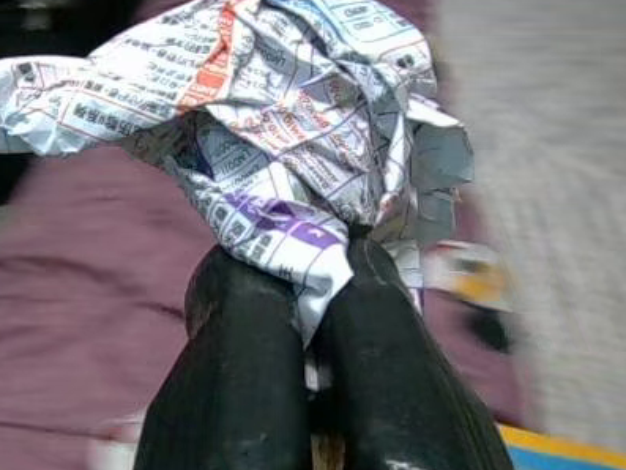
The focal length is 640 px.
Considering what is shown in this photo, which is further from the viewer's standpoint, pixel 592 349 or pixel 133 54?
pixel 592 349

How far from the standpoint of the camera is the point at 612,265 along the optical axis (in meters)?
0.605

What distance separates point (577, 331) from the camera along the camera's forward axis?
0.540 metres

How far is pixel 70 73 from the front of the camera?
8.4cm

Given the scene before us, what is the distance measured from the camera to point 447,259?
574 millimetres

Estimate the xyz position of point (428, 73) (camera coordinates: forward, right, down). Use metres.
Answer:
(0.110, 0.019, -0.027)

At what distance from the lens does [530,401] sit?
48.6 cm

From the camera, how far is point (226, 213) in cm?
8.5

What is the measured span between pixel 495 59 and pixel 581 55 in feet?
0.408

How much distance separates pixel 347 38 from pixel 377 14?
11 mm

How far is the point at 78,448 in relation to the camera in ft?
1.292

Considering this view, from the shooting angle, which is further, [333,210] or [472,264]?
[472,264]

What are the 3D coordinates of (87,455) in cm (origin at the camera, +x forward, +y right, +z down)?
(39.0, -14.1, 13.7)

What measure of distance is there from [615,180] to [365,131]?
0.691 m

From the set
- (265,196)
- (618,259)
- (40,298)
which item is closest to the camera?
(265,196)

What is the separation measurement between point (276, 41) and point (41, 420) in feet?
1.287

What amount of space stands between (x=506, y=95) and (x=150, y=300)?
0.579 metres

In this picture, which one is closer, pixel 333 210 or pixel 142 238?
pixel 333 210

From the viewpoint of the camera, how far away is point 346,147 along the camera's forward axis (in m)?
0.095

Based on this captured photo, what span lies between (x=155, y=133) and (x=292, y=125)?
0.020 metres

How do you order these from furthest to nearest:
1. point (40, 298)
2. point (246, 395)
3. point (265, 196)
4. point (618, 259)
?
point (618, 259) > point (40, 298) > point (265, 196) > point (246, 395)

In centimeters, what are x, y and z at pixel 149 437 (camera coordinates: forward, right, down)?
(6.3, -1.6, 2.0)

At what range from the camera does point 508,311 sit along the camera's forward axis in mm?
552
